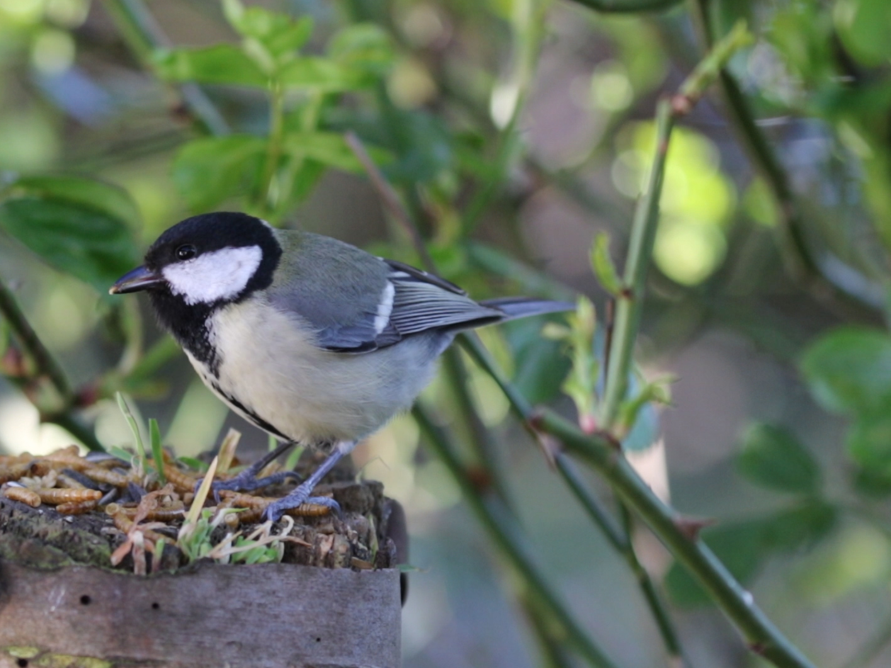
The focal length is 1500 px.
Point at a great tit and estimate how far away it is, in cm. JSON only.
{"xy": [306, 332], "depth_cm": 46.9}
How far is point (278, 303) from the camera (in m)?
0.473
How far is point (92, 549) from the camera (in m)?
0.342
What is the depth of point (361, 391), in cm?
47.2
